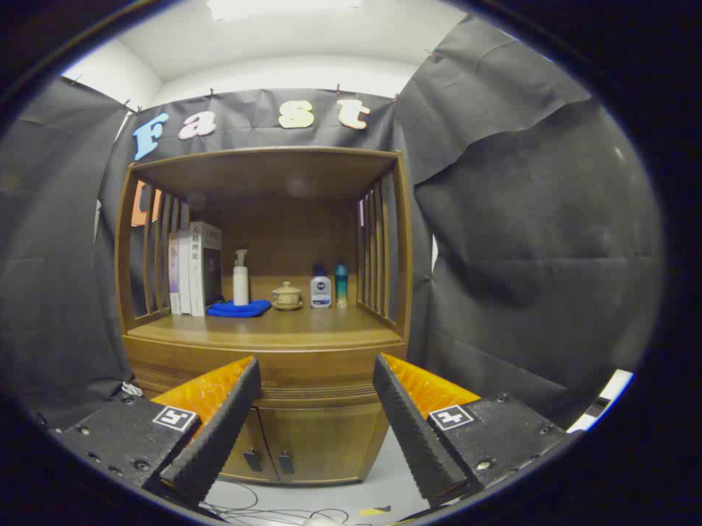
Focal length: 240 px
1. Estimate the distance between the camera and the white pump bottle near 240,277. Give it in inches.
That's 24.4 inches.
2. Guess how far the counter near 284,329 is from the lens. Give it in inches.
It's about 17.5 inches away.
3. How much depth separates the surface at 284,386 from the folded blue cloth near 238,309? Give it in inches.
Roughly 7.4 inches.
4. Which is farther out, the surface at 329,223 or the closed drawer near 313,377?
The surface at 329,223 is further.
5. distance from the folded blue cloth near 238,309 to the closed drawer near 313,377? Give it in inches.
That's roughly 11.6 inches.
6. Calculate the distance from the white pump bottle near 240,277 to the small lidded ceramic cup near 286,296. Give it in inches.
It comes to 5.8 inches.
